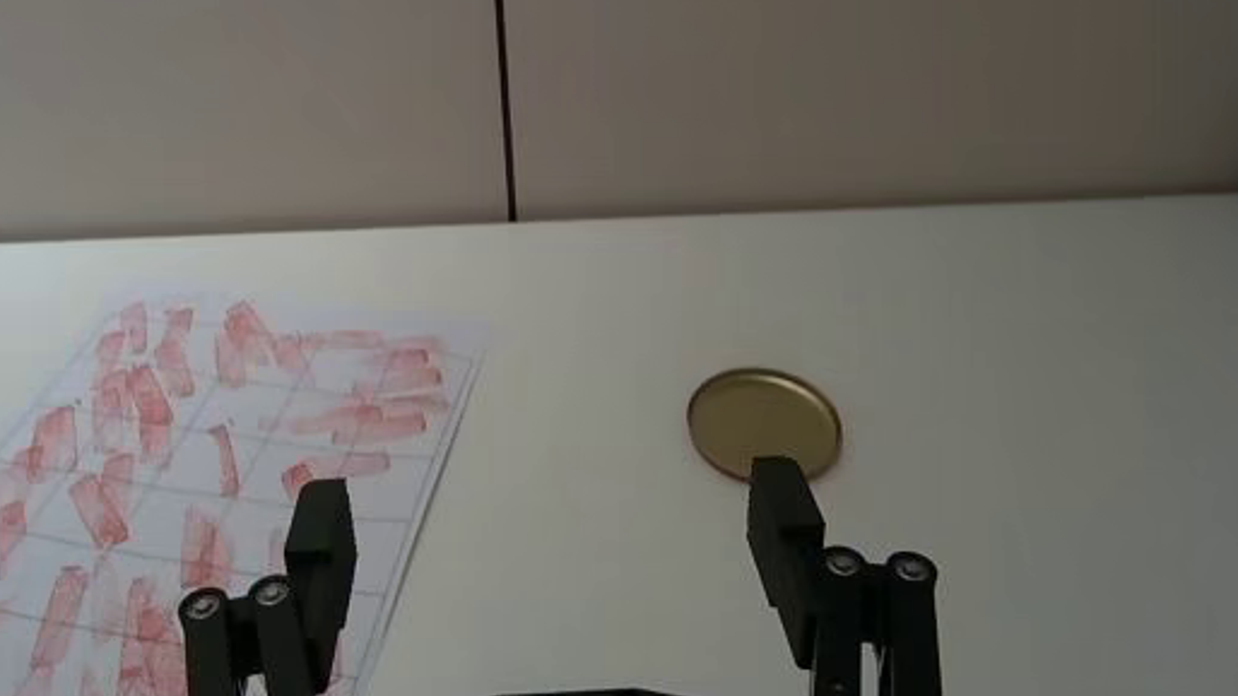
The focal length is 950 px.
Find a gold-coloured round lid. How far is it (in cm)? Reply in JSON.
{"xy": [750, 415], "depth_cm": 41.3}
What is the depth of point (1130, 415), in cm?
41.0
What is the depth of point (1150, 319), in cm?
45.5
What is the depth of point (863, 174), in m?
0.522
